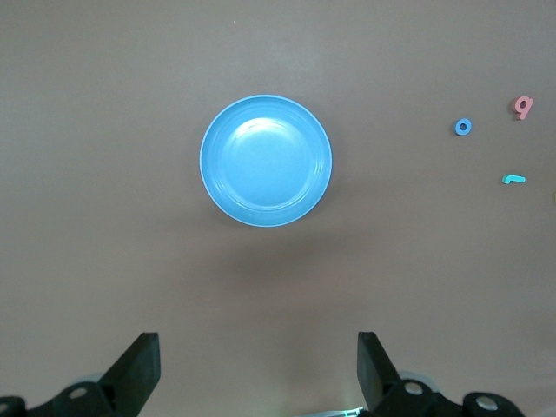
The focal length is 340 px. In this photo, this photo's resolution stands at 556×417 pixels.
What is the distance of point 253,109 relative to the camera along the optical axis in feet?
1.635

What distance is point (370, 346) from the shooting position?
0.133 metres

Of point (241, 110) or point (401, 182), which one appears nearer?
point (241, 110)

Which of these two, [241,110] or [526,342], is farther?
[526,342]

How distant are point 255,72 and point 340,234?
0.284 meters

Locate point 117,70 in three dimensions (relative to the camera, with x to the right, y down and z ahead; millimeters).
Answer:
(-238, -206, 487)

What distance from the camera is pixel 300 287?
0.578 m

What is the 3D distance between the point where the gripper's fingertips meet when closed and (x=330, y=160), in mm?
377

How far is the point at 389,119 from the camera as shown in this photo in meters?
0.516

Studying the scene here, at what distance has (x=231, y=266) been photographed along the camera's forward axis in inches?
22.24

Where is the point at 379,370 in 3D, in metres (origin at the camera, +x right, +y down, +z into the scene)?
(0.034, 0.055, 0.117)

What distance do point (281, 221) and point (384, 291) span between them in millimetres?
225

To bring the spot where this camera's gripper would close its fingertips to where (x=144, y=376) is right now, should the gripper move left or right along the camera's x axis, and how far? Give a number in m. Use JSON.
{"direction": "left", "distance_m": 0.045}

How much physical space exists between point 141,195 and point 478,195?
1.789 feet

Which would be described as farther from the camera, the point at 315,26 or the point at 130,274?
the point at 130,274

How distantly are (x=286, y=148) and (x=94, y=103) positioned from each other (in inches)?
11.57

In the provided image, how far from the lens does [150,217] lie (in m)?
0.541

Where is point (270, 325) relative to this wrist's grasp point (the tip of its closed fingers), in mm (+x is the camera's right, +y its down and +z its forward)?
(-7, 137, 429)

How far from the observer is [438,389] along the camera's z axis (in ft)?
2.091

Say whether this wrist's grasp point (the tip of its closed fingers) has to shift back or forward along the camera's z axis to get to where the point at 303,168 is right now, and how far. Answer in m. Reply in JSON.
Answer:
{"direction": "forward", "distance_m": 0.358}

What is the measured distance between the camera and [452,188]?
544mm

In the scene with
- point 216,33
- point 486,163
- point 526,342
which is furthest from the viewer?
point 526,342

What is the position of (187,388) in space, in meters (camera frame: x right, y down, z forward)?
(-0.174, 0.328, 0.621)

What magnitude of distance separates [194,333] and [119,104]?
0.396 m

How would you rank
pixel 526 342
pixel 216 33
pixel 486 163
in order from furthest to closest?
pixel 526 342 > pixel 486 163 > pixel 216 33

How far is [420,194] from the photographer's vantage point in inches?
21.46

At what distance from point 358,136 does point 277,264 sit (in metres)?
0.244
